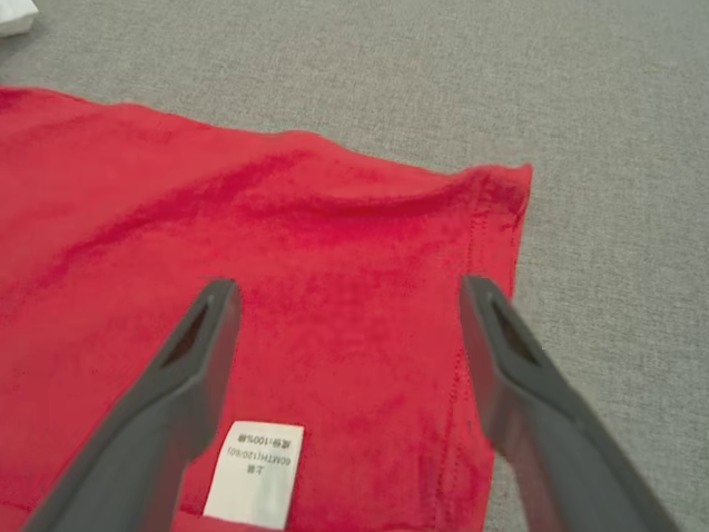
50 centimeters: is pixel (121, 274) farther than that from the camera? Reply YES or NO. NO
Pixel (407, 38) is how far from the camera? 30.8 centimeters
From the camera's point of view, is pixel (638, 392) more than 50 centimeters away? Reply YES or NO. NO
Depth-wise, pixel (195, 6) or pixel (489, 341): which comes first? pixel (489, 341)
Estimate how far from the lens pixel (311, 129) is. 26.5 centimeters
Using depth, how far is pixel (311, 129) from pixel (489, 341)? 19.5 centimeters
